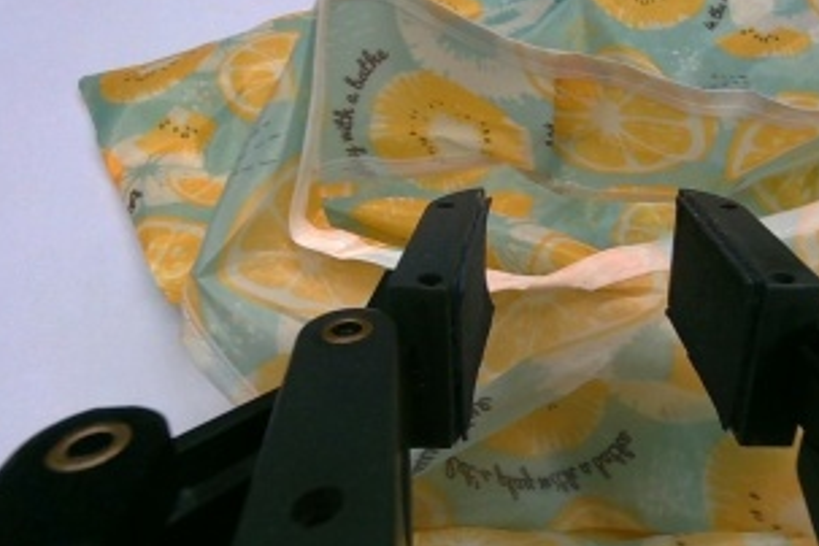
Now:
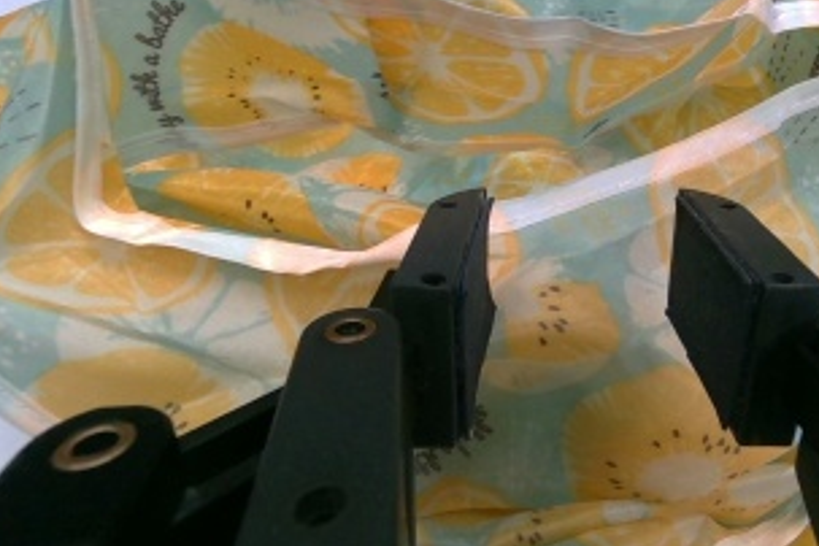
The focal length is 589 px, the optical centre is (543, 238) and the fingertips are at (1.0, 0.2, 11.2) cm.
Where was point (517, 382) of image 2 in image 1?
[665, 412]
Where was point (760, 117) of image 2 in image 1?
out of view
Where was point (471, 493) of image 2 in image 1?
[608, 513]
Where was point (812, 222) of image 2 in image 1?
out of view
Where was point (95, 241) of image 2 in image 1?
[298, 253]
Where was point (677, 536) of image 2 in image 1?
out of view
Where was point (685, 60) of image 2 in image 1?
out of view
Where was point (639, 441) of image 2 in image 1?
[785, 477]
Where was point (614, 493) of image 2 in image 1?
[754, 524]
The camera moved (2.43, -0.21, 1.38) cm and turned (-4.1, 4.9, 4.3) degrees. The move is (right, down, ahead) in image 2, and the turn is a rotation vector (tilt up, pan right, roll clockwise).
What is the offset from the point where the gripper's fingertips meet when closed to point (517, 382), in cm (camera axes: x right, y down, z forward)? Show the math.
Match in image 1: (665, 412)
Lens distortion: small
Corrected for the turn = (665, 412) rotated by (4.1, -4.9, -4.3) degrees = (622, 357)
Shift in x = 622 − 517 = 105 px
Pixels from centre = 622 − 543 = 79 px
Depth = (focal length × move right − pixels from centre × move ahead) / shift = (589 × 2.43 − 79 × 1.38) / 105 = (1431.27 − 109.02) / 105 = 1322.25 / 105 = 12.6 cm
Right of the camera = (x − centre x) × depth / focal length = (517 − 543) × 12.6 / 589 = -0.6 cm
Down from the camera = (y − centre y) × depth / focal length = (382 − 238) × 12.6 / 589 = 3.1 cm
Offset = (right, down, depth) − fingertips = (-0.6, 3.1, 12.6) − (1.0, 0.2, 11.2) = (-1.6, 2.9, 1.4) cm
Would closing now pinch that exact spot? no
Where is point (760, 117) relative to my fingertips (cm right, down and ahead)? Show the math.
Match in image 1: out of view, so can't triangulate
Estimated depth ≈ 14.3 cm
Right of the camera = (x − centre x) × depth / focal length = (760 − 543) × 14.3 / 589 = 5.3 cm
Down from the camera = (y − centre y) × depth / focal length = (117 − 238) × 14.3 / 589 = -2.9 cm
Offset = (right, down, depth) − fingertips = (5.3, -2.9, 14.3) − (1.0, 0.2, 11.2) = (4.3, -3.1, 3.1) cm
Would closing now pinch that exact spot? no
